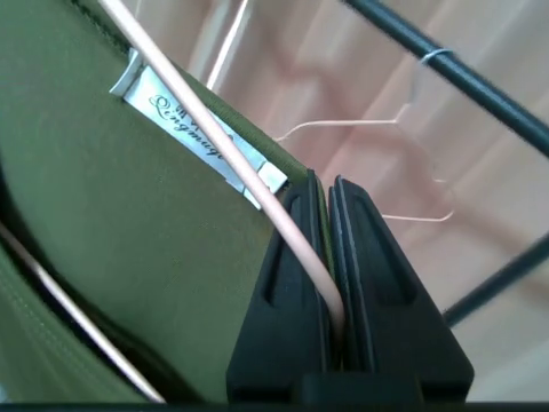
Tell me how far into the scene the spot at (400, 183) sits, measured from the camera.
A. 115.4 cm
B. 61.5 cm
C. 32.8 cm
B
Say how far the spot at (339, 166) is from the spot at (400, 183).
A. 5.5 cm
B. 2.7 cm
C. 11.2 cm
C
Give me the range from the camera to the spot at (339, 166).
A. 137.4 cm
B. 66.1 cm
B
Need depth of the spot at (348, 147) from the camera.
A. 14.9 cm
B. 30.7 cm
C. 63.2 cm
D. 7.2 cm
C
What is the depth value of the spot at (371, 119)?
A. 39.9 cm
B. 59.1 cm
B
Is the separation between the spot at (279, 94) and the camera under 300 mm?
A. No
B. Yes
A
